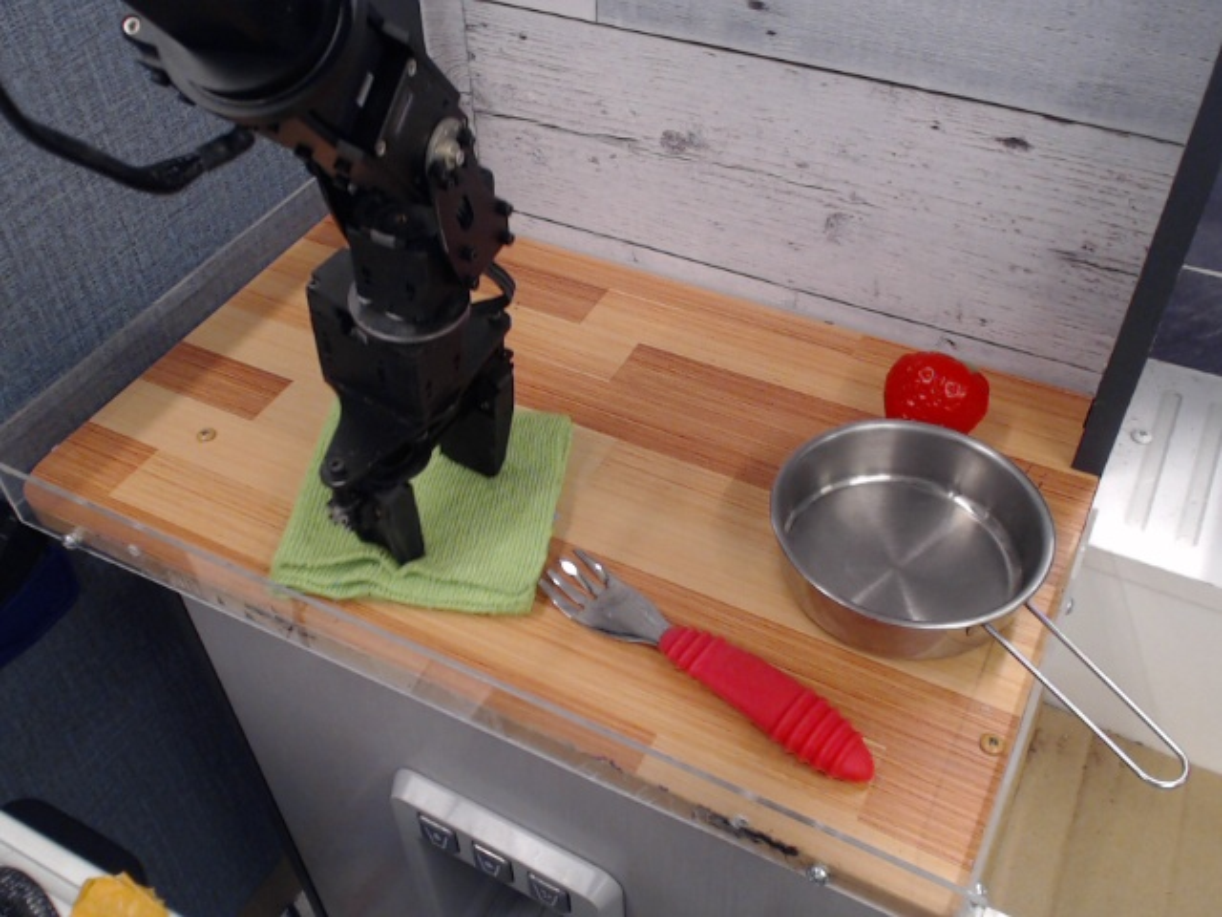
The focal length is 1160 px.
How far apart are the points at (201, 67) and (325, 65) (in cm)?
2.7
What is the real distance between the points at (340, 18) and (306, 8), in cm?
0.7
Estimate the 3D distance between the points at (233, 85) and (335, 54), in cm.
2.3
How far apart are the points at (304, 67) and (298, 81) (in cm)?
0.4
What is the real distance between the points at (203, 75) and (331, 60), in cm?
2.9
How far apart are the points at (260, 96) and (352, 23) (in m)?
0.026
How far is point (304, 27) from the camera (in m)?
0.247
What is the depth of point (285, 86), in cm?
25.3
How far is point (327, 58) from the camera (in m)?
0.252
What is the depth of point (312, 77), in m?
0.255
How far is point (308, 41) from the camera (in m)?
0.249
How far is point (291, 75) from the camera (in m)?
0.250
